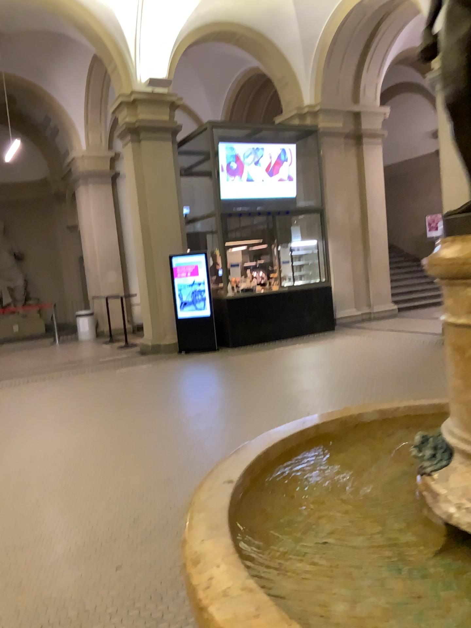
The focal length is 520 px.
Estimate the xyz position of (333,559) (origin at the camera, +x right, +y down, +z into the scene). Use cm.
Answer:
(27, 68, 140)

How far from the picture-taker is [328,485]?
1.81m

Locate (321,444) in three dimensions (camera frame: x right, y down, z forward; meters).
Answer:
(0.36, 0.56, 2.14)

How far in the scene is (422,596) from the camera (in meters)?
1.24

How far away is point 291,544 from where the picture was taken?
4.85 ft

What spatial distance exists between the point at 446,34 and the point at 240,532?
4.68 ft

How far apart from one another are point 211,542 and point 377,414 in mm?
1307

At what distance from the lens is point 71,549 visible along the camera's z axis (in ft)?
9.35

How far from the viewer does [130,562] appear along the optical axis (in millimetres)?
2678

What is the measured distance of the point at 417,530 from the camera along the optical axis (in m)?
1.49

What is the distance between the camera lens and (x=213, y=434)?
4.55m

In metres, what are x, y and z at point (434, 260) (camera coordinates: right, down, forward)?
(0.52, -0.12, 1.35)

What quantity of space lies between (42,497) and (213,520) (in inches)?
102

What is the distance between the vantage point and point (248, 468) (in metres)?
1.80

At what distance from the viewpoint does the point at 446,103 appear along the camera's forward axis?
4.26ft
